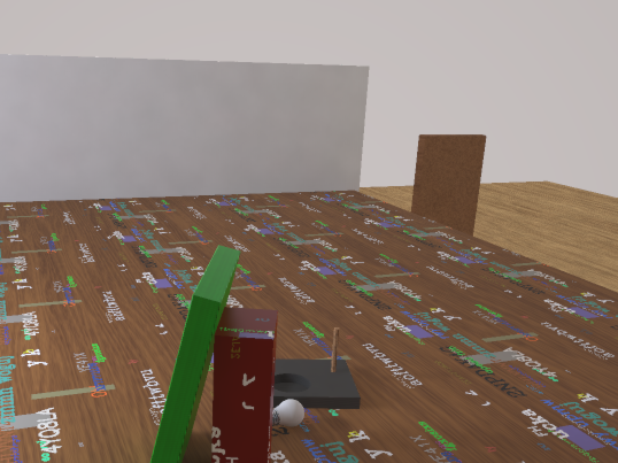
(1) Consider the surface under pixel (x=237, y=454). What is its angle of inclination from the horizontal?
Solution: 90°
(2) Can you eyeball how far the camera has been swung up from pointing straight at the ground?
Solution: 76°
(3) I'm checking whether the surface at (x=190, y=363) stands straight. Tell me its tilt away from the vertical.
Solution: 0°
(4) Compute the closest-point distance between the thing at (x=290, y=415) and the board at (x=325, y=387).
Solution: 17 millimetres
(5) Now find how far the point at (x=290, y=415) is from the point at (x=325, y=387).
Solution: 64 millimetres
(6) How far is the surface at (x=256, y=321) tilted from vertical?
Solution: 90°
